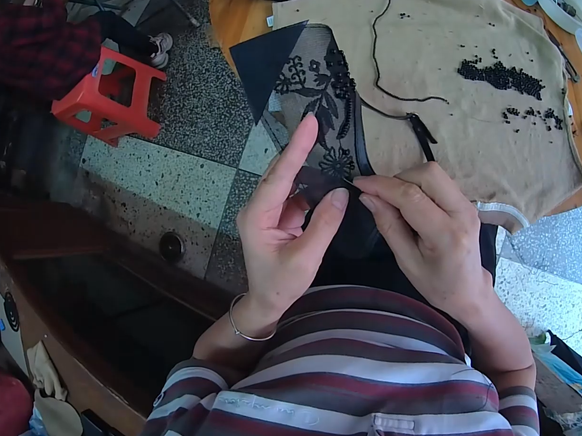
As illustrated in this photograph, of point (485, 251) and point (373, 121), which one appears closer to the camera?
point (373, 121)

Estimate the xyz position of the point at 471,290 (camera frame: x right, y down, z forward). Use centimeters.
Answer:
(13.3, 5.5, 18.0)

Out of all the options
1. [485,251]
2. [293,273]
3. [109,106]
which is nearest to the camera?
[293,273]

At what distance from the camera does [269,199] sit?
0.620ft

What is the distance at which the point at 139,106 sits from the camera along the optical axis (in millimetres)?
1141

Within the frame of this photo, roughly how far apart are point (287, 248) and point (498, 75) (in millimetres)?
363

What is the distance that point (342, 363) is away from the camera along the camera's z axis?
216 mm

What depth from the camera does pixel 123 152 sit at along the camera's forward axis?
1.34m

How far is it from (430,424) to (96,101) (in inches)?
52.04

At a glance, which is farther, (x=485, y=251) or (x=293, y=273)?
(x=485, y=251)

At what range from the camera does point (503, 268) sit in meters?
0.88

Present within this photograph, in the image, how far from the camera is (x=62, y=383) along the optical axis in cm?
40.8

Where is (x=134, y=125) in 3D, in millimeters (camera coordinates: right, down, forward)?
(-736, -427, 1175)

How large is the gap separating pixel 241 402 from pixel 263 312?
7.8 cm

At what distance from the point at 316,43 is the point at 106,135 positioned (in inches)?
58.96

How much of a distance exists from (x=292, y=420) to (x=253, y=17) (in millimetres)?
515

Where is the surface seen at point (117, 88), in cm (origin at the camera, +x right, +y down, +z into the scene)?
(-102.7, -74.8, 136.9)

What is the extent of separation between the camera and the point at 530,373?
22.5 centimetres

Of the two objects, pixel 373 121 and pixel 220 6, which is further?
pixel 220 6

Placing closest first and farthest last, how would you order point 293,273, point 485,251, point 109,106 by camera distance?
point 293,273
point 485,251
point 109,106

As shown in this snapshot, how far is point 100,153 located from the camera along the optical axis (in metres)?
1.39

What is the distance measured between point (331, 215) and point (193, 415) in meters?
0.19

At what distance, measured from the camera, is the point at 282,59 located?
0.569 ft
